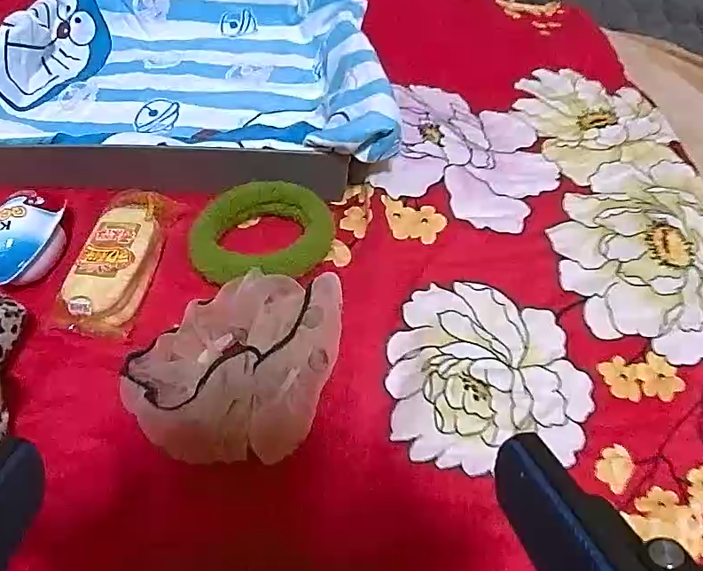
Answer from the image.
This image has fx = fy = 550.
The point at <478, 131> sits 39.5 cm from the camera.
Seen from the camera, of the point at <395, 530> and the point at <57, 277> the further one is the point at <57, 277>.
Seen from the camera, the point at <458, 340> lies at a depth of 27.1 cm.
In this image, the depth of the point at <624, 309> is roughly 28.8 cm.
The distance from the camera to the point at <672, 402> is 24.9 cm.
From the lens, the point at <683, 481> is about 22.4 cm away.
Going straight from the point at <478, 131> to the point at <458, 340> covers 19.3 cm.
